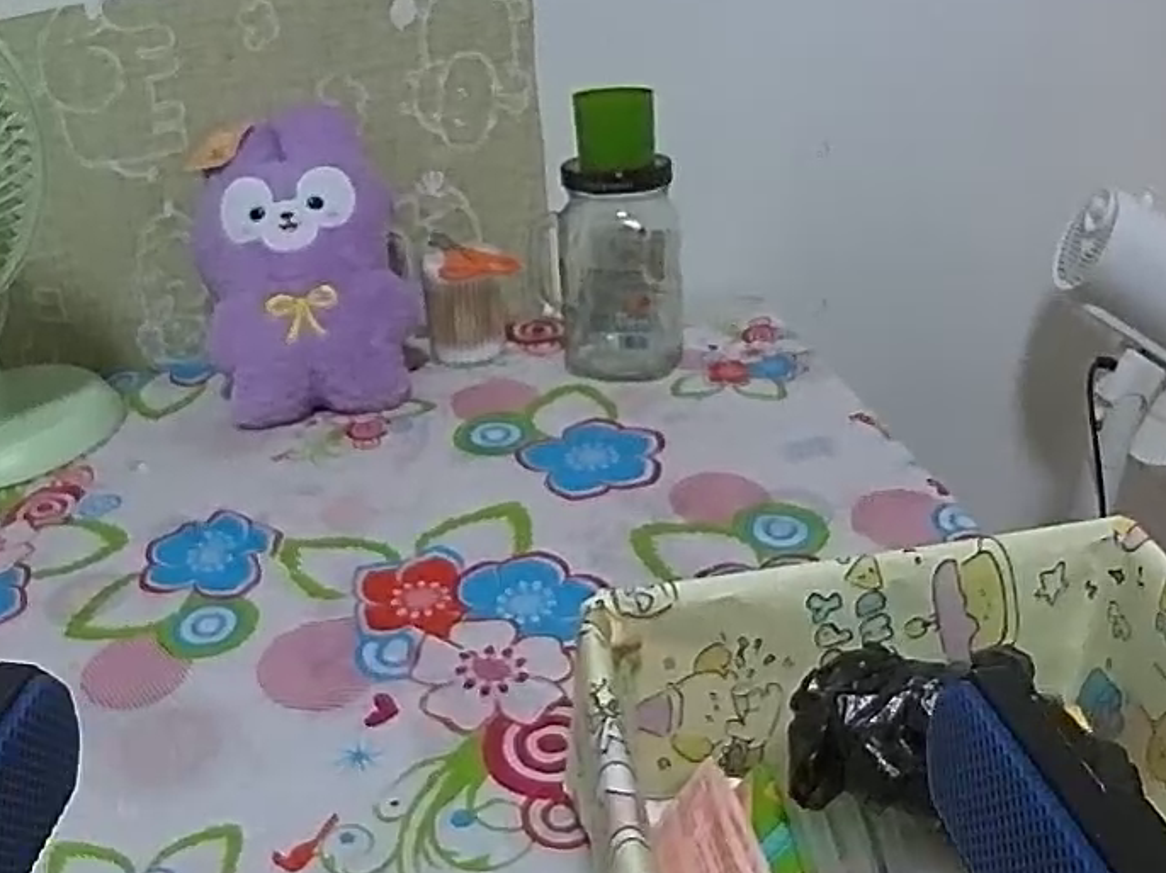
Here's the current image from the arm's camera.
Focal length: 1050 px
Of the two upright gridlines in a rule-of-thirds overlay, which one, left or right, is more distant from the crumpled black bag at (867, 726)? left
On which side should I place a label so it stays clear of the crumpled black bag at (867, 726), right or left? left
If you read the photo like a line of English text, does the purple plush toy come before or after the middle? before
